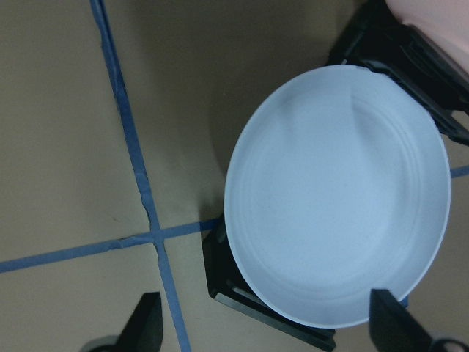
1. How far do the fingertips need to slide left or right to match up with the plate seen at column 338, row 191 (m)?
right by 0.073 metres
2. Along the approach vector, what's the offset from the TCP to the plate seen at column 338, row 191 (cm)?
13.5 centimetres
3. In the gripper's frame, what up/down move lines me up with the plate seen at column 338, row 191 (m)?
up by 0.031 metres
